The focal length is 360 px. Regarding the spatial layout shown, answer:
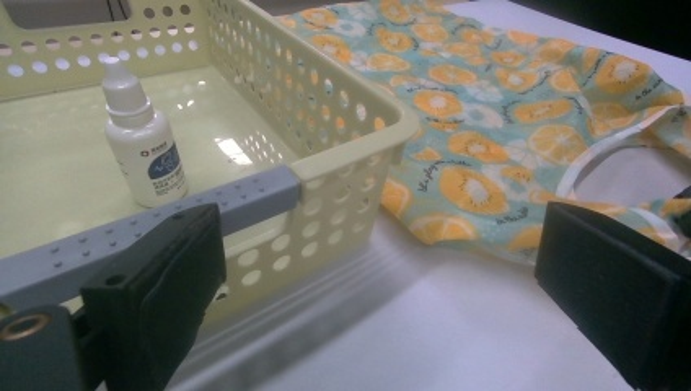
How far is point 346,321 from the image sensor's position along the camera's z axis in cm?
17.3

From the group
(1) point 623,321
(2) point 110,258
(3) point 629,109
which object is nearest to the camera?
(1) point 623,321

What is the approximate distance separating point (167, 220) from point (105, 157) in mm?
210

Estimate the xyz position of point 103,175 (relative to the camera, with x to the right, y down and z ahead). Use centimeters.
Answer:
(-15.9, -1.4, 23.0)

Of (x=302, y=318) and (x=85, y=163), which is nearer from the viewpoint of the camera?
(x=302, y=318)

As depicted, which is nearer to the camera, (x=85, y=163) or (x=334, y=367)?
(x=334, y=367)

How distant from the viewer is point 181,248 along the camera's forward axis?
0.234 feet

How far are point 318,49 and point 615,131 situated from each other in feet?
0.918

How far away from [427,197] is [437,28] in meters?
0.354

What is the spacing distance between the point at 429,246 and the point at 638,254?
0.484 ft

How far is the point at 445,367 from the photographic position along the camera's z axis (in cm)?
16.0

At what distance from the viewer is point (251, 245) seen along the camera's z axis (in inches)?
5.62

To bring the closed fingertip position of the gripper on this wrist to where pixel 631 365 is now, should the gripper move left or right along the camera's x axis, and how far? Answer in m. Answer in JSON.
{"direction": "right", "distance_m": 0.044}

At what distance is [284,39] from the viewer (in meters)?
0.220

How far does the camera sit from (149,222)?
8.8cm

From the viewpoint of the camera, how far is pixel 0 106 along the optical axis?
27.3 centimetres

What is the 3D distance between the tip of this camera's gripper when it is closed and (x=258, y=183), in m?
0.039

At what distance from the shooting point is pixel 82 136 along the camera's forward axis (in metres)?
0.257

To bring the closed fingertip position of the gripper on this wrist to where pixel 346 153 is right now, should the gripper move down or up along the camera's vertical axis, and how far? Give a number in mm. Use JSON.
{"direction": "up", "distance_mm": 23}

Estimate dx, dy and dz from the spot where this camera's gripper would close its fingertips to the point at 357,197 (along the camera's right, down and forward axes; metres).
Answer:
(-0.004, -0.006, 0.051)

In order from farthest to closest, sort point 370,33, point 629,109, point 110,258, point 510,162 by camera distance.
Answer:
point 370,33 > point 629,109 > point 510,162 > point 110,258

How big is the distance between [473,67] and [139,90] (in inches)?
13.47

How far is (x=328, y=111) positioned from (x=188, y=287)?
0.500 ft

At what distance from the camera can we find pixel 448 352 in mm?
165

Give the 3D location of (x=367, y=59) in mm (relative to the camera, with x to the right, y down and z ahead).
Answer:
(24, -150, 388)

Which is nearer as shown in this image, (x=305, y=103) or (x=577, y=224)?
(x=577, y=224)

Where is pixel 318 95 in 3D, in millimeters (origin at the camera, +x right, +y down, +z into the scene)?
(-16, -59, 207)
